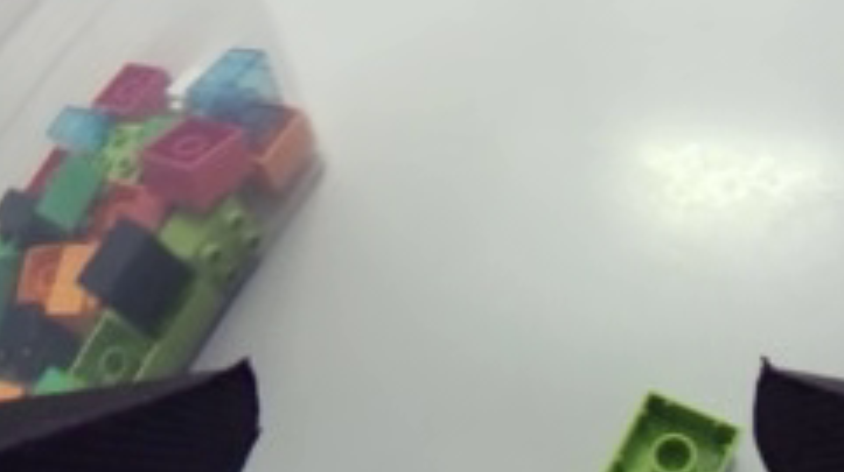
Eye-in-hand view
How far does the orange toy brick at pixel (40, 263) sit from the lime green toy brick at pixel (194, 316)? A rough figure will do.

The distance is about 3 in.

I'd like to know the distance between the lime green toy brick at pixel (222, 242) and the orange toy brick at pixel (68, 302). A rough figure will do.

It comes to 3 in.

